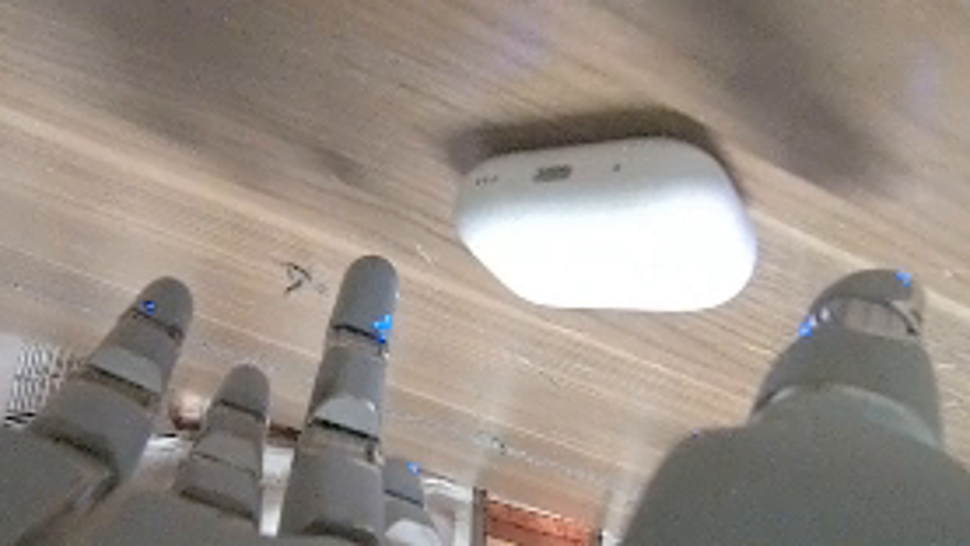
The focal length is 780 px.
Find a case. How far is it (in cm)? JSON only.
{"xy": [604, 225], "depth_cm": 15.1}
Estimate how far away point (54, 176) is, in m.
0.272
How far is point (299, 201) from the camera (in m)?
0.229
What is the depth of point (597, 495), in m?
0.600
